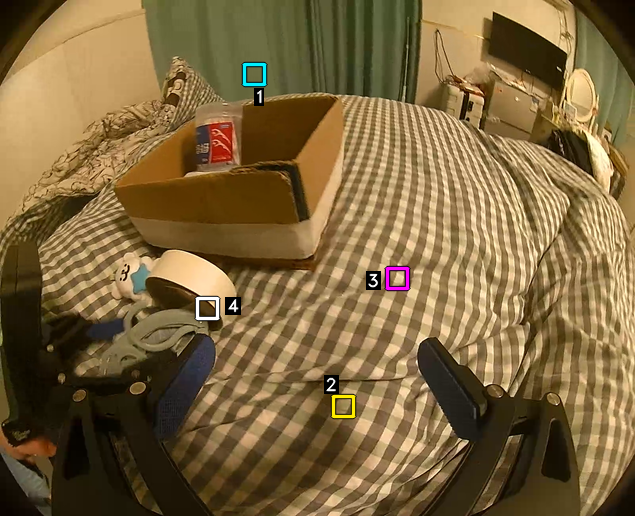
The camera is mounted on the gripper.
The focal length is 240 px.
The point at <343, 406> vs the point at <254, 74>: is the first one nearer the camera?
yes
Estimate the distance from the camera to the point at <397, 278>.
about 21.7cm
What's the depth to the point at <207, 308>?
about 19.2cm
